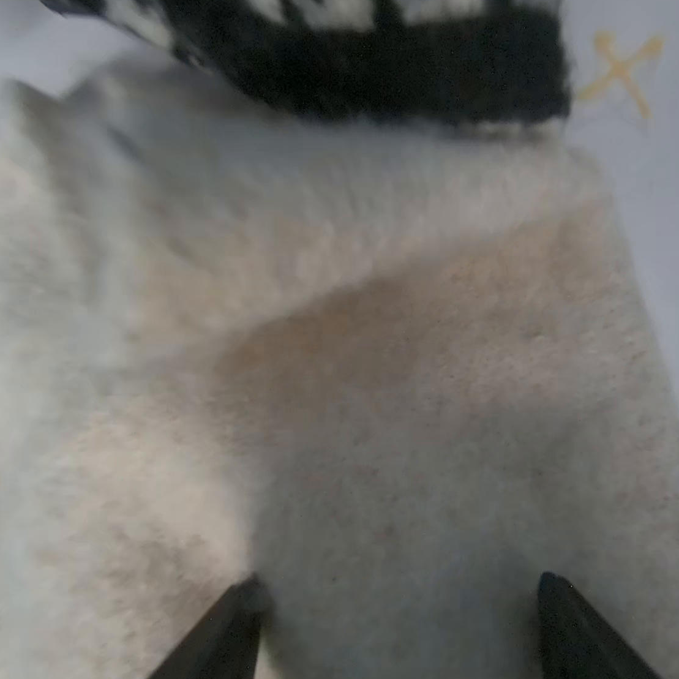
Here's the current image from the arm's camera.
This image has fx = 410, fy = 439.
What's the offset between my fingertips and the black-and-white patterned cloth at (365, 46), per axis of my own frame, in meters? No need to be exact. left by 0.00, up by 0.10, forward by 0.03
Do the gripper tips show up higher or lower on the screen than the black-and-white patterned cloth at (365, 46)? lower
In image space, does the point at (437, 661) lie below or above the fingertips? below
